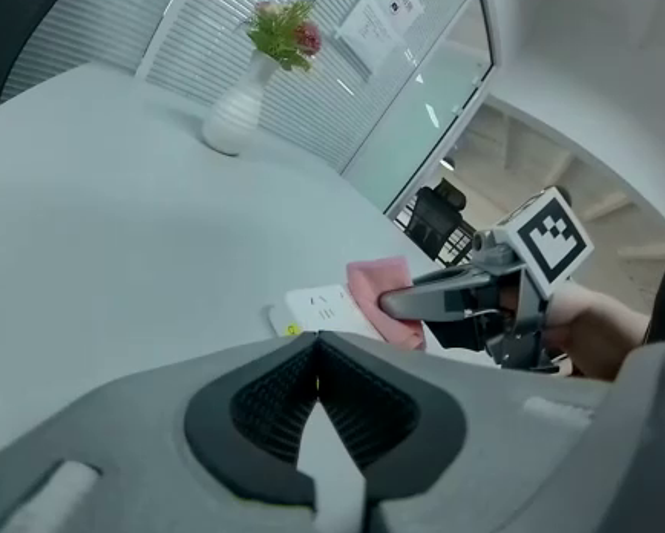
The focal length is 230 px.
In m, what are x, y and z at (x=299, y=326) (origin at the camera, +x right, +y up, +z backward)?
(-0.024, -0.045, -0.171)

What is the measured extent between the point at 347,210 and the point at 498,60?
2471 millimetres

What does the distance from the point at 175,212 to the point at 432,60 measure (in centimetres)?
182.2

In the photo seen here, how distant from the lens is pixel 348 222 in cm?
51.8

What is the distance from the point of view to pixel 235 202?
0.940ft

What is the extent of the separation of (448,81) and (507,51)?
94.8 centimetres

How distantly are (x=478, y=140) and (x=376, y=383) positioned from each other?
17.652 ft

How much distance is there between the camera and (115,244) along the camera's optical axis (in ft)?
0.439

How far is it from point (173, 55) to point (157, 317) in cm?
82.7

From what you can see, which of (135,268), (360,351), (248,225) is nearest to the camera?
(360,351)

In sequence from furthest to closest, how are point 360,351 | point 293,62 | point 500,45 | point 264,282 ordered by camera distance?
point 500,45
point 293,62
point 264,282
point 360,351

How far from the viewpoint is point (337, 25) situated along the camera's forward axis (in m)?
0.628

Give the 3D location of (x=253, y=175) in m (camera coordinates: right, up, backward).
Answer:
(-0.149, 0.168, -0.395)

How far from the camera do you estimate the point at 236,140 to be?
1.226ft

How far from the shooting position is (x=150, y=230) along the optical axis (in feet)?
0.546

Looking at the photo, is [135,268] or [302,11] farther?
[302,11]

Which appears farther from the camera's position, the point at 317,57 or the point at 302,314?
the point at 317,57

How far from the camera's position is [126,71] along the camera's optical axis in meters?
0.382

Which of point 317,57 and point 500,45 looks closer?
point 317,57

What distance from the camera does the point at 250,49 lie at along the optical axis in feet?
1.815

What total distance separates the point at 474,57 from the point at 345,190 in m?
2.018

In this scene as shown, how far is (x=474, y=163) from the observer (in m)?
4.088

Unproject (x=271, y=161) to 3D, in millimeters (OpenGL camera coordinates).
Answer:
(-157, 268, -542)
